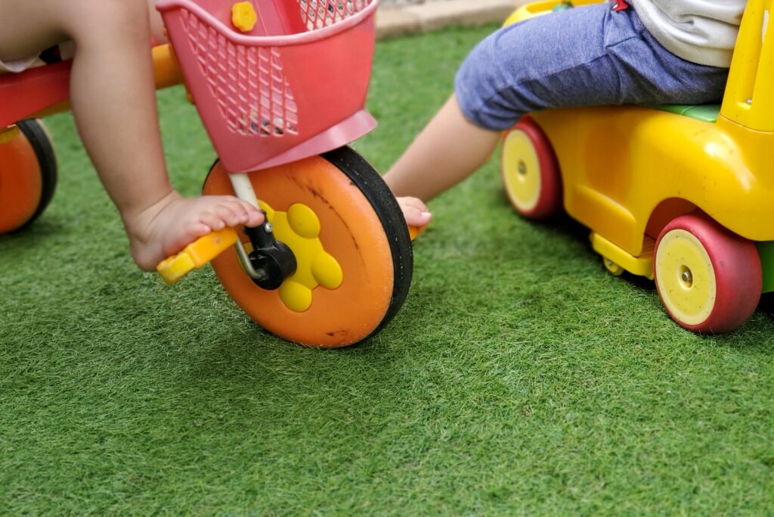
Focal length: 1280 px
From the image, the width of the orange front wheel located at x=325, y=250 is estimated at 0.2 m.
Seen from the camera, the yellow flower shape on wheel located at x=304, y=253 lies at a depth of 1.3 m.
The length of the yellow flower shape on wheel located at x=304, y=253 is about 0.1 m.
